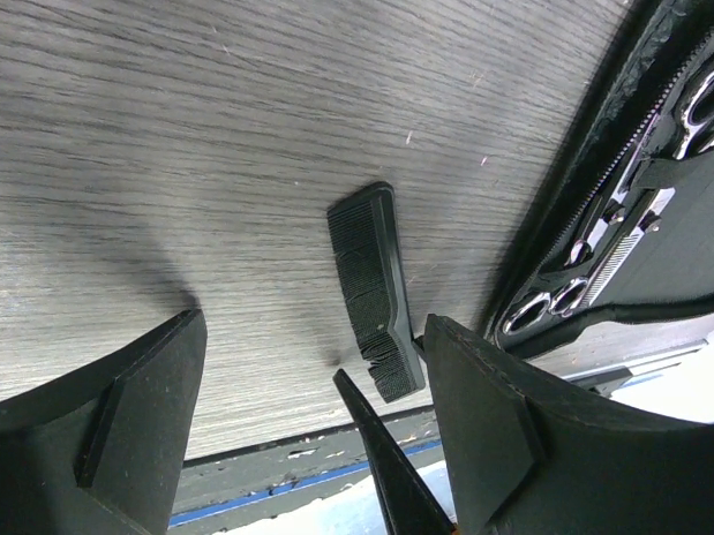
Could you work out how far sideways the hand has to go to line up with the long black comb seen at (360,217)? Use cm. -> right: 1.5
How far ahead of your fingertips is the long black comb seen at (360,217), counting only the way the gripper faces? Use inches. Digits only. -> 0.9
